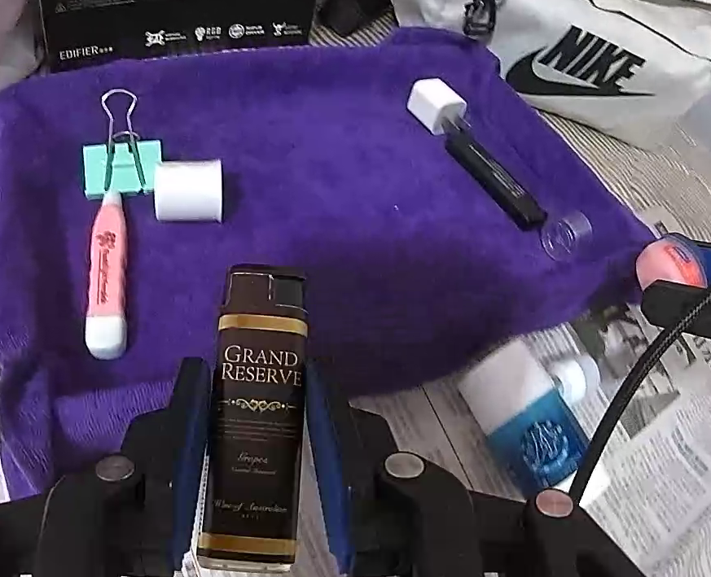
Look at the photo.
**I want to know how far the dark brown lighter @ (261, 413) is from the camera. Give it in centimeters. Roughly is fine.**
approx. 12 cm

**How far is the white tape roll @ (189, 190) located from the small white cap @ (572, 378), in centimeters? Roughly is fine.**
approx. 20 cm

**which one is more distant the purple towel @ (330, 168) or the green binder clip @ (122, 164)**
the purple towel

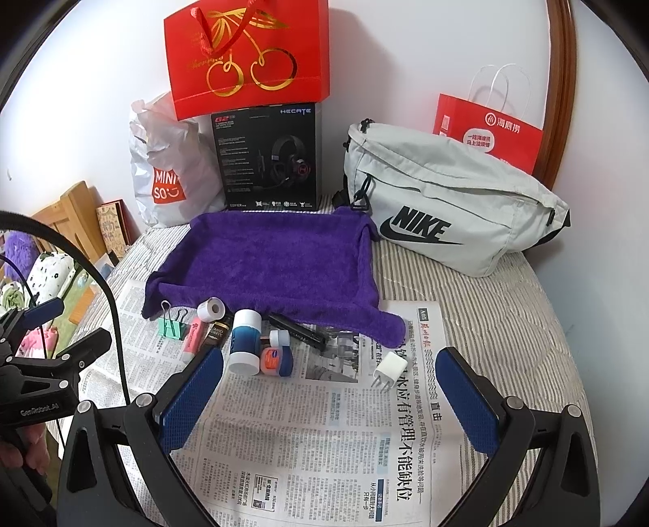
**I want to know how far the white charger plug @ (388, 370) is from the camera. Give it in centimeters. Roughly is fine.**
approx. 25 cm

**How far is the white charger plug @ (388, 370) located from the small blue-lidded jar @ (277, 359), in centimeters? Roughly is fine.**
approx. 12 cm

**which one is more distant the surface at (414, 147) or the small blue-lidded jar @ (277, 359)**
the surface at (414, 147)

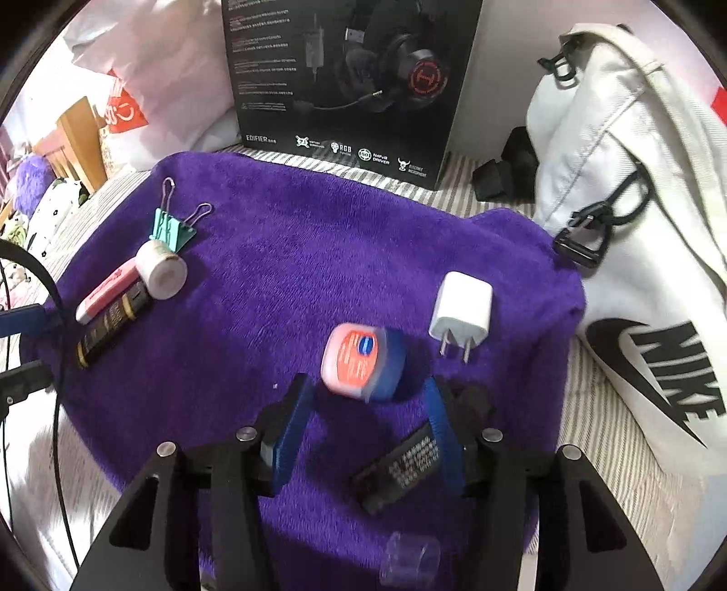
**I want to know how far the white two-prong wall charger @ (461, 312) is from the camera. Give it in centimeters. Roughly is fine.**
approx. 13 cm

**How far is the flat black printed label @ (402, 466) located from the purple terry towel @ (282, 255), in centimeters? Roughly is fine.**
approx. 14 cm

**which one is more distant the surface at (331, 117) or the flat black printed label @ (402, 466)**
the surface at (331, 117)

